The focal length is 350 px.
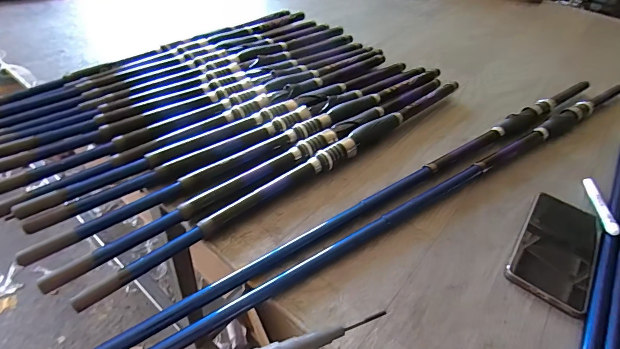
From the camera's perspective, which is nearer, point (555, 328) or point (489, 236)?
point (555, 328)

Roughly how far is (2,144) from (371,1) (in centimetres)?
94.9

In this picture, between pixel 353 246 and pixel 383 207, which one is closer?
pixel 353 246

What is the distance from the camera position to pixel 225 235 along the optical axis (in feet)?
1.249

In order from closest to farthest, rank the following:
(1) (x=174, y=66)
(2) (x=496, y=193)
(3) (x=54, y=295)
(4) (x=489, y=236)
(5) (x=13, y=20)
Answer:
(4) (x=489, y=236), (2) (x=496, y=193), (1) (x=174, y=66), (5) (x=13, y=20), (3) (x=54, y=295)

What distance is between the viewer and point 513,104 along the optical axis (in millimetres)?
660

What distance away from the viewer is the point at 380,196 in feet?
1.413

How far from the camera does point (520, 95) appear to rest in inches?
27.09

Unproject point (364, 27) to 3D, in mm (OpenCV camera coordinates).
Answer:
(135, -368, 886)

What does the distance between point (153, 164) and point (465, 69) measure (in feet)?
2.114

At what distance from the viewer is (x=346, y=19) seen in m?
0.914

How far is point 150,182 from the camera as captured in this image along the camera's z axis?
421 millimetres

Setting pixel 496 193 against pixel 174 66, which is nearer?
pixel 496 193

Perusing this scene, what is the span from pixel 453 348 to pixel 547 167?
1.159 feet

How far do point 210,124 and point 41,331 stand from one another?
1.008m

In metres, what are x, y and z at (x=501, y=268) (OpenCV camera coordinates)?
(0.204, 0.101, 0.379)

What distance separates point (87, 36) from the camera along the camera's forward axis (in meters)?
0.719

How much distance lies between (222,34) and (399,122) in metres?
0.408

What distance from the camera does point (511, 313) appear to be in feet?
1.131

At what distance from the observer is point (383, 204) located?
16.62 inches

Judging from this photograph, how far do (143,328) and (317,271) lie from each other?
0.162 metres

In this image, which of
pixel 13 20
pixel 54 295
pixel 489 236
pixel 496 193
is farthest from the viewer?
pixel 54 295

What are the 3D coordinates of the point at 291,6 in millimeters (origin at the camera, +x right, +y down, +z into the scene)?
(-50, -458, 965)
